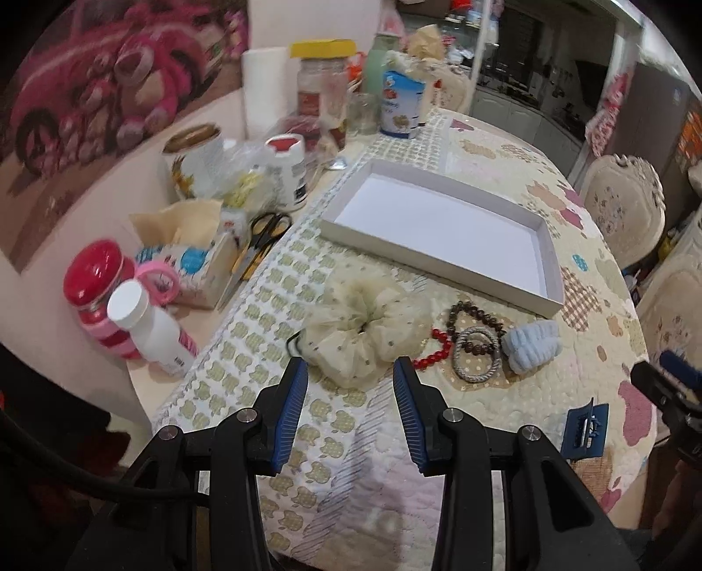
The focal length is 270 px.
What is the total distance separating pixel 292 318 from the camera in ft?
0.910

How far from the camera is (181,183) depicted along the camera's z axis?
0.282 m

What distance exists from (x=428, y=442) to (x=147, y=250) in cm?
35.6

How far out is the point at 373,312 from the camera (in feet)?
0.801

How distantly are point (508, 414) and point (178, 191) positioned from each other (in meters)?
0.481

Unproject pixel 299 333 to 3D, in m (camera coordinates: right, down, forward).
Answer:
(-0.052, 0.038, 0.266)

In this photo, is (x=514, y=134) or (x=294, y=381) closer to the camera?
(x=294, y=381)

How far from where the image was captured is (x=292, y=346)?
0.257 m

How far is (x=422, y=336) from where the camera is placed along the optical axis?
0.231 m

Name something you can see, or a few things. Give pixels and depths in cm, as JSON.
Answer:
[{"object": "cream scrunchie", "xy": [367, 327], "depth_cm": 23.5}]

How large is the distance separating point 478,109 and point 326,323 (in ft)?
11.619

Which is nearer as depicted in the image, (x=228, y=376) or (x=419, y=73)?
(x=228, y=376)

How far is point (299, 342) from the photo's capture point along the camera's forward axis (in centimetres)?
23.8

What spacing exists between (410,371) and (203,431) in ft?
0.265

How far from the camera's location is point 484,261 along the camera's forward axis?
0.342 metres

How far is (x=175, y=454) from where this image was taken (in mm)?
55

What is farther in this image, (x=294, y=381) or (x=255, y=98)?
(x=255, y=98)

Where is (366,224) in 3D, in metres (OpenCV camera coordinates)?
(0.021, -0.098, 0.368)
